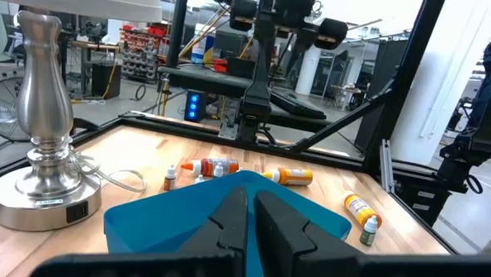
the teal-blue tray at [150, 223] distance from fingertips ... 10.2 in
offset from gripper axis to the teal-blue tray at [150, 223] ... 4.3 in to the left, 5.6 in down
